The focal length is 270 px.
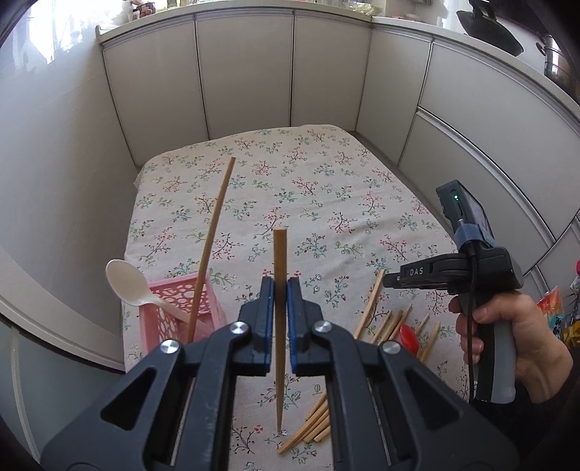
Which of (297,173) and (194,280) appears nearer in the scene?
(194,280)

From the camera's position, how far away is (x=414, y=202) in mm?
406

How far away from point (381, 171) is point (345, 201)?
0.156 meters

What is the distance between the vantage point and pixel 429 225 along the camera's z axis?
0.364m

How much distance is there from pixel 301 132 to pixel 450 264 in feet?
1.668

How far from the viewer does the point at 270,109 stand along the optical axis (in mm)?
893

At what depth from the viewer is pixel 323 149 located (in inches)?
20.38

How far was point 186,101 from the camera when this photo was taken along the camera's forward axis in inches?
29.39

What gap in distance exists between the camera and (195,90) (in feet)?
2.383

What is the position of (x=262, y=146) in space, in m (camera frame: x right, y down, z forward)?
(-0.041, -0.195, 0.513)

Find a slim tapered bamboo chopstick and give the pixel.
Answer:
(279, 326)

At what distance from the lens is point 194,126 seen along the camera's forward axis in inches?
33.12

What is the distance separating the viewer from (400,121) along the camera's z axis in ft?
2.528

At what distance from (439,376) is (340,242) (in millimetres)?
261

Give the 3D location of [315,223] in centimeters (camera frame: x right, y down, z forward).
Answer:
(6.0, -0.7, 36.6)

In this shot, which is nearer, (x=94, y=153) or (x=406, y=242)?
(x=406, y=242)

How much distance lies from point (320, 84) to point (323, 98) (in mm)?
76

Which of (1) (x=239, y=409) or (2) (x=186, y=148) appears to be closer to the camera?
(1) (x=239, y=409)
